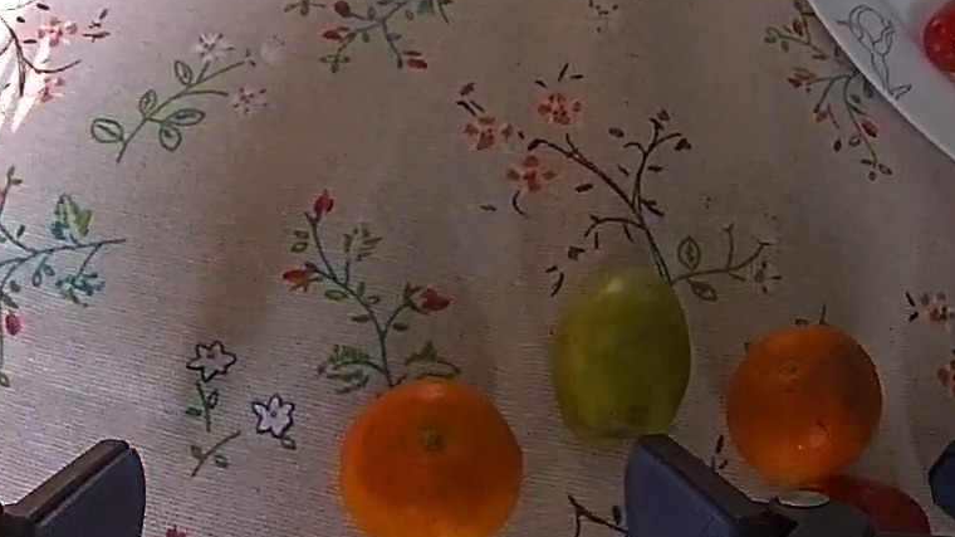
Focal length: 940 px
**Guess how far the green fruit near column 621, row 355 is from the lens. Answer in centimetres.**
Roughly 16.8 cm

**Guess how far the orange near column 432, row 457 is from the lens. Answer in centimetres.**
Roughly 15.7 cm

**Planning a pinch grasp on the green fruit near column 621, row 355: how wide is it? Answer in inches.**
Roughly 1.1 in

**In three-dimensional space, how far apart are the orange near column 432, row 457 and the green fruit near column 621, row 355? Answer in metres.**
Roughly 0.040 m

